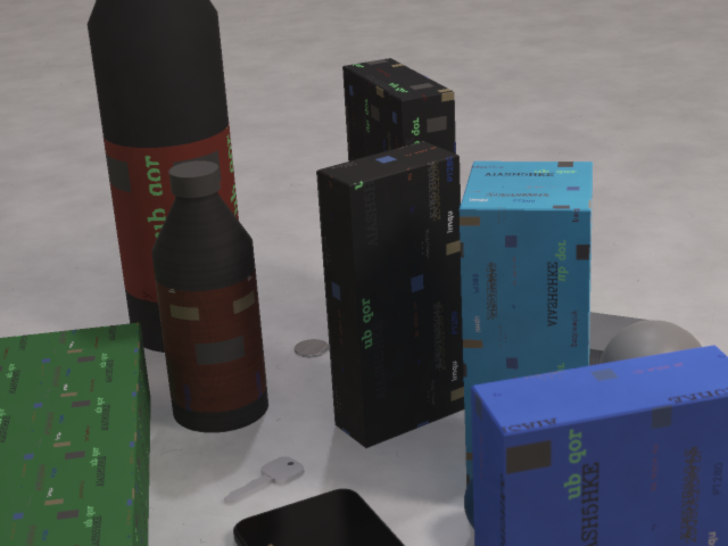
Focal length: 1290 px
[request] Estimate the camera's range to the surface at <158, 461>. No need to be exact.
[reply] 793 millimetres
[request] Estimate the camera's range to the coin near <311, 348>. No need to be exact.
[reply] 916 millimetres
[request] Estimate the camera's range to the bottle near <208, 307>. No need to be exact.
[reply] 785 millimetres
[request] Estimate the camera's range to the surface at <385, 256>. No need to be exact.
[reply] 753 millimetres
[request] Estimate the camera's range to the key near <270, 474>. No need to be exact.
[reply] 766 millimetres
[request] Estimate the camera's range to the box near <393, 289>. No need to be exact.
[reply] 764 millimetres
